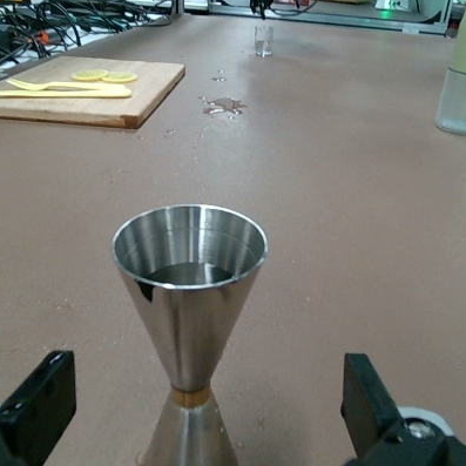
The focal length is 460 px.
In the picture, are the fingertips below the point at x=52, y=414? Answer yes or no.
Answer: No.
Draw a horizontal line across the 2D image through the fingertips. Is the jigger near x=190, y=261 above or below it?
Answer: Above.
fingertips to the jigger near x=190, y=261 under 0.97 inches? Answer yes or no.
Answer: No.
